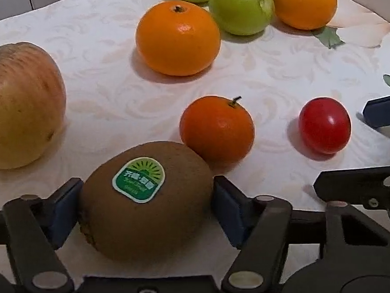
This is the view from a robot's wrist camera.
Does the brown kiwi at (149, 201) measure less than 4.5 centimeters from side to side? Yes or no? No.
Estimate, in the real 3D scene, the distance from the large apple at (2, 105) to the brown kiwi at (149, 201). 8.0 centimeters.
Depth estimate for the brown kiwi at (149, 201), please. 12.1 centimeters.
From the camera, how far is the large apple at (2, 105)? 14.4 centimeters.
